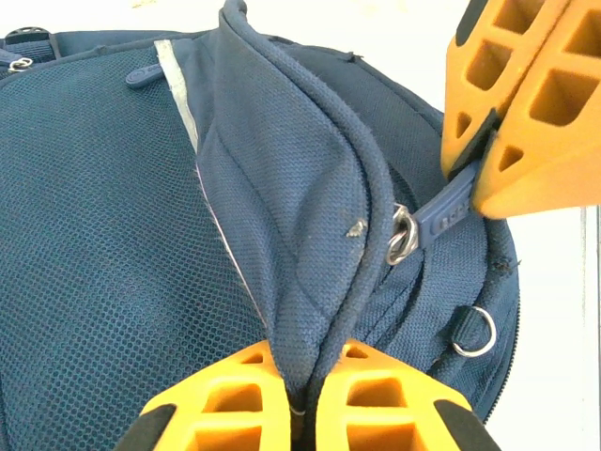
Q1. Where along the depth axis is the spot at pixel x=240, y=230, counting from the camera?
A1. Approx. 9.6 cm.

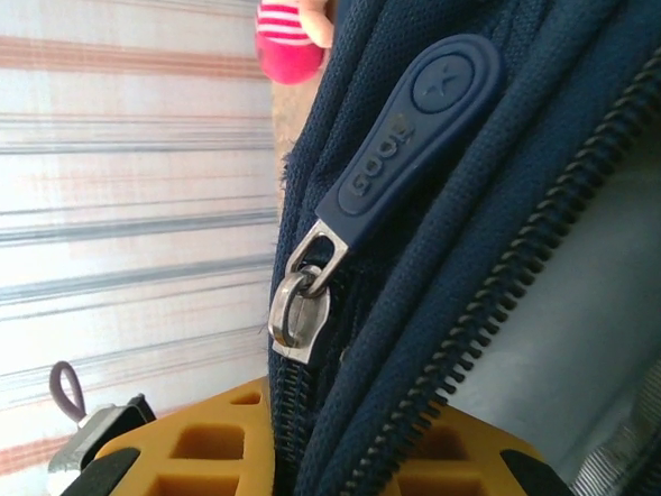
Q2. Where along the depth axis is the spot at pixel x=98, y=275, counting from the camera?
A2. Approx. 59.9 cm.

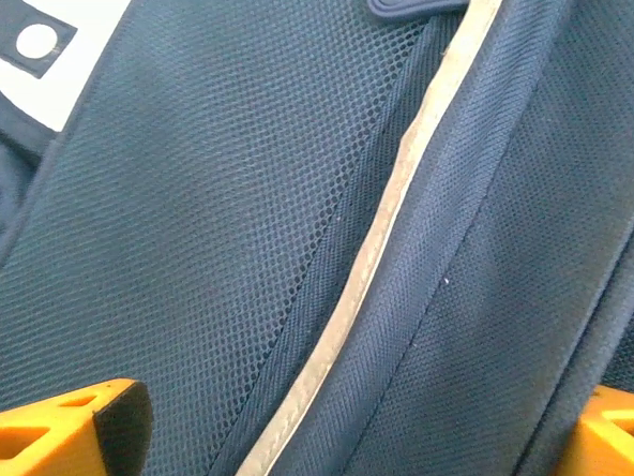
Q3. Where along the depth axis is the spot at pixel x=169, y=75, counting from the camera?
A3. Approx. 13.2 cm.

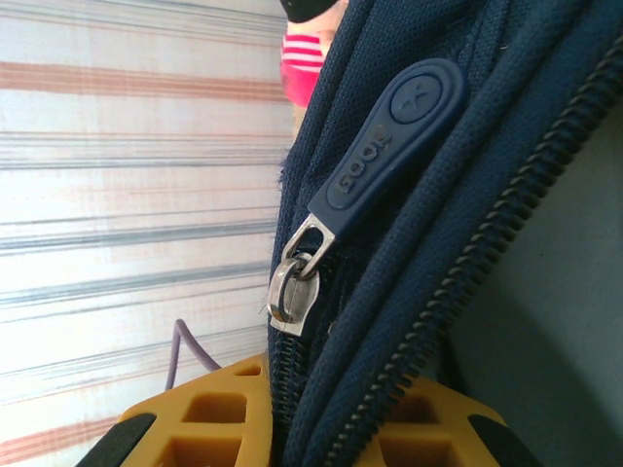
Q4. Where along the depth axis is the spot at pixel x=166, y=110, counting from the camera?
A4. Approx. 57.9 cm.

